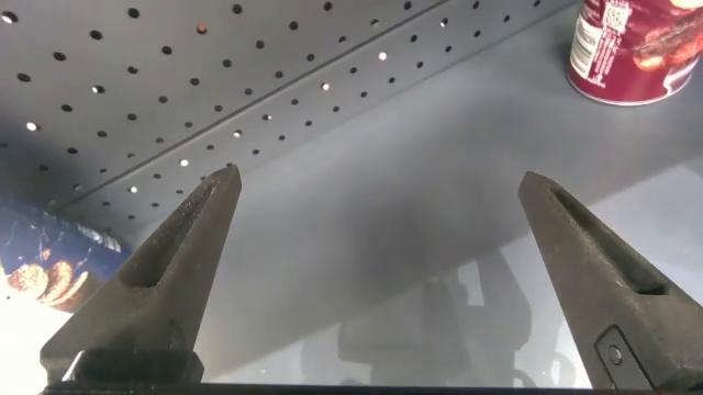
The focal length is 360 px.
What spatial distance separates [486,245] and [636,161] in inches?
3.95

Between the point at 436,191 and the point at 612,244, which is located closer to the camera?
the point at 612,244

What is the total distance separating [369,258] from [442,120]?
4.61 inches

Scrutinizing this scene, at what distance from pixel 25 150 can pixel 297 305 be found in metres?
0.203

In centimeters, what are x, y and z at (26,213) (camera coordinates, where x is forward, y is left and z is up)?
(22.4, 20.4, -0.9)

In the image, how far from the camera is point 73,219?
11.10 inches

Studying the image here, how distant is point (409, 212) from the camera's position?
238mm

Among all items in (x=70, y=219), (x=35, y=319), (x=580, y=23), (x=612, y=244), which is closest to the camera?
(x=612, y=244)

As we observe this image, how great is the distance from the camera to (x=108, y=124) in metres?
0.236

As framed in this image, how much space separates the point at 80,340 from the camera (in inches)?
2.55

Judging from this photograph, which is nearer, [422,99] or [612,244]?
[612,244]

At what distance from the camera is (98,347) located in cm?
6.4

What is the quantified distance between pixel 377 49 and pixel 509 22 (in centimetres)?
10.8

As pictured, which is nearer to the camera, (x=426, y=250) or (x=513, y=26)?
(x=426, y=250)

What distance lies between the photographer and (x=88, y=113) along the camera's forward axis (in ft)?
0.743

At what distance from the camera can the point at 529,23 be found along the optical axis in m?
0.281

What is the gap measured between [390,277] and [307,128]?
139 millimetres

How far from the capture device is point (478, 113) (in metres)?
0.260

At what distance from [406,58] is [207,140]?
162mm

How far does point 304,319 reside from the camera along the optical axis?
0.224 meters

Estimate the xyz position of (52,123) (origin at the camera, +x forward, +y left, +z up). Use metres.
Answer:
(0.224, 0.187, 0.048)

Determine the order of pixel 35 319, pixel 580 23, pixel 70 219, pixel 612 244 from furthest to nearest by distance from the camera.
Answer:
pixel 35 319, pixel 70 219, pixel 580 23, pixel 612 244

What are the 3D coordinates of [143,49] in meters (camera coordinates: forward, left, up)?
(0.210, 0.122, 0.088)
